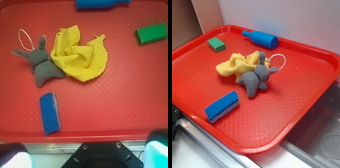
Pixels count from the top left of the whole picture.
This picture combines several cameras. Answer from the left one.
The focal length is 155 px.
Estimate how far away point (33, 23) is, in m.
0.32
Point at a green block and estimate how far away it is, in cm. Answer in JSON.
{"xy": [152, 32], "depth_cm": 30.7}
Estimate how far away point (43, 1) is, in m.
0.33
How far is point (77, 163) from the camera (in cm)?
27.2
